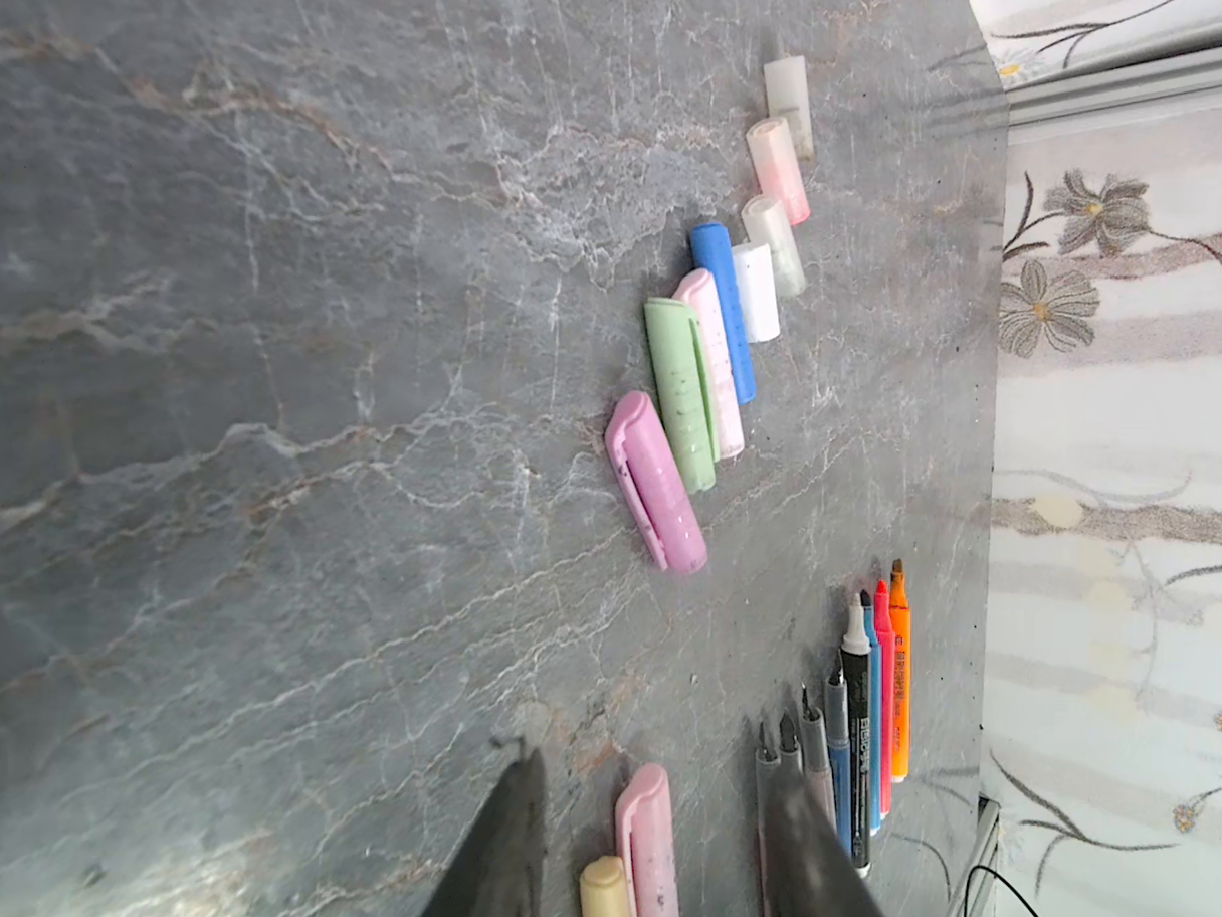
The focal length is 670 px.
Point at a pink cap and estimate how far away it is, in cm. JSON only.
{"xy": [639, 448], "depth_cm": 18.8}
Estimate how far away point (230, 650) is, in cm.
11.2
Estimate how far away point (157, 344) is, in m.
0.102
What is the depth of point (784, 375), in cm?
28.2
